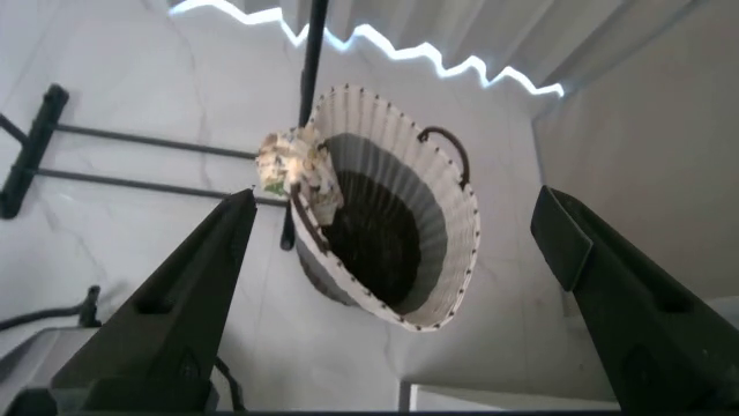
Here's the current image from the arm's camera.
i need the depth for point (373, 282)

approximately 42.5 in

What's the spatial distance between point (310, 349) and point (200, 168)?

approximately 24.4 in

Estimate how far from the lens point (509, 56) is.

approximately 53.3 in

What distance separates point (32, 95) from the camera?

approximately 41.9 in

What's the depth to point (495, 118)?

approximately 57.8 in

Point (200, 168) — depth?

approximately 43.9 in

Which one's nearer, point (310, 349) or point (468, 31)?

point (310, 349)

